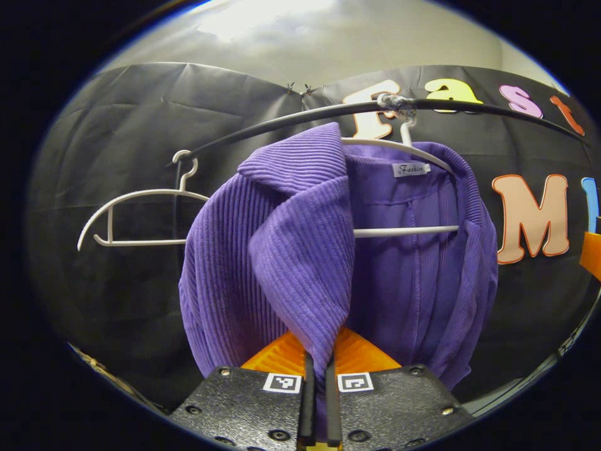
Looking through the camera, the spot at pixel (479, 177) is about 16.0 inches away.
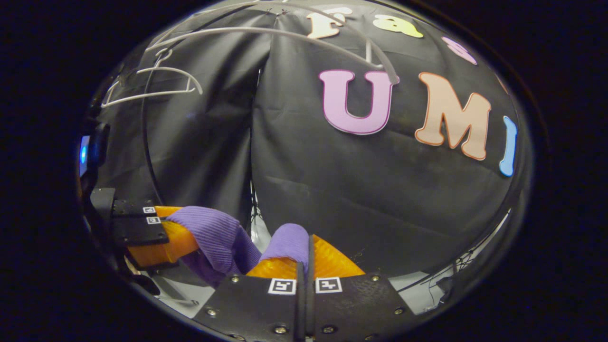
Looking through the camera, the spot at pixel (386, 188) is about 20.1 inches away.
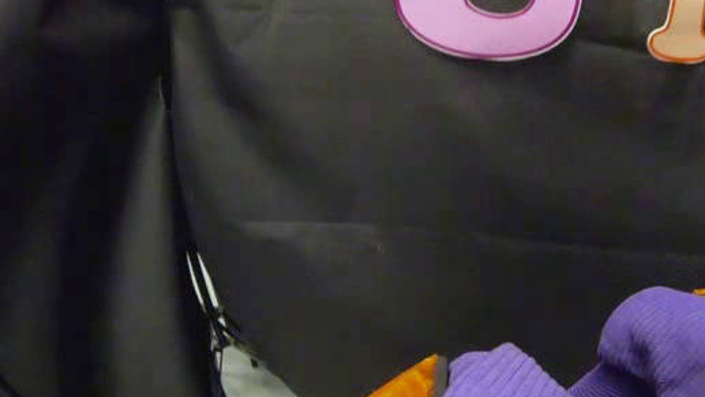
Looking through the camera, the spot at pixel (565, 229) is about 23.4 inches away.
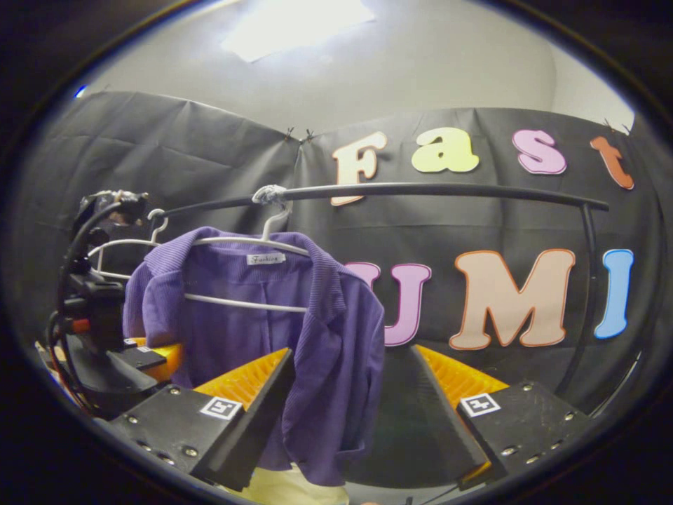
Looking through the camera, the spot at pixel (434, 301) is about 23.3 inches away.
